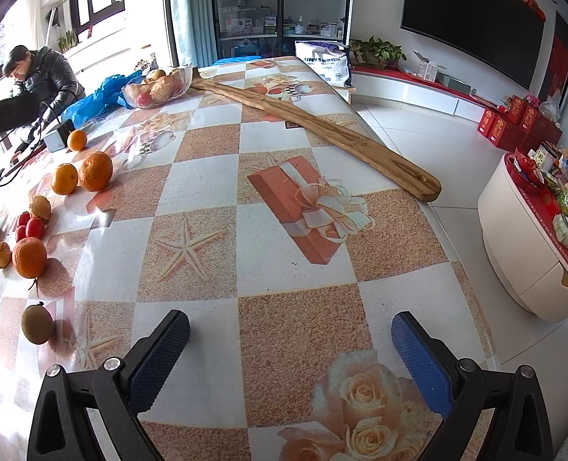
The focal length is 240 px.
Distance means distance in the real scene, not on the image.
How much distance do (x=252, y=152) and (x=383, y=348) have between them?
6.94 inches

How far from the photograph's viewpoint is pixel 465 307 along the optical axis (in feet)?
0.338

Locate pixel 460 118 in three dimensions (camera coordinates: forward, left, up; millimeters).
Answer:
(1634, -1603, 1057)

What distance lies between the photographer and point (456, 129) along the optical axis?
1.531 metres

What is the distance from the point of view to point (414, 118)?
59.97 inches

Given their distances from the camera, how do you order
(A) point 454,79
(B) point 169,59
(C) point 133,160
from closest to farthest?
1. (C) point 133,160
2. (B) point 169,59
3. (A) point 454,79

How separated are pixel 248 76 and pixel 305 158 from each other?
0.967ft

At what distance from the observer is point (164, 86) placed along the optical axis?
280 millimetres

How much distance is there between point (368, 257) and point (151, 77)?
1.390 feet

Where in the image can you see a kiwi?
[37, 324]

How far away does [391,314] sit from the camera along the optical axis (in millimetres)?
109

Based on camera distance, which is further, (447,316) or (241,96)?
(241,96)

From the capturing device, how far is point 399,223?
14.4 centimetres

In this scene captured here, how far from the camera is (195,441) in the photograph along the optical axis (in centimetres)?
7.1

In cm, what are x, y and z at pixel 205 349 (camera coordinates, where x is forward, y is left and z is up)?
(10.2, 3.8, -5.6)

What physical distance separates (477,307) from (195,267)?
0.166 m

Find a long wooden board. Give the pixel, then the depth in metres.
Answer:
(319, 121), 0.216 metres

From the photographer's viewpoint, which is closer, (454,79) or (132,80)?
(132,80)

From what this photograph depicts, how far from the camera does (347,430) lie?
0.075 m
